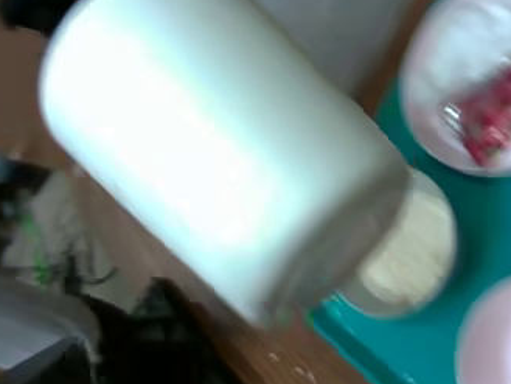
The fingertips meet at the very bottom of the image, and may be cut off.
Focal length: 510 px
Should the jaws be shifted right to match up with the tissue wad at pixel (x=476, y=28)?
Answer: yep
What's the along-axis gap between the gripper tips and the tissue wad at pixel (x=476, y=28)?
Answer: 14.6 in
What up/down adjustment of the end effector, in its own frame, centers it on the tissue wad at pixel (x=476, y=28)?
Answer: up by 0.5 in
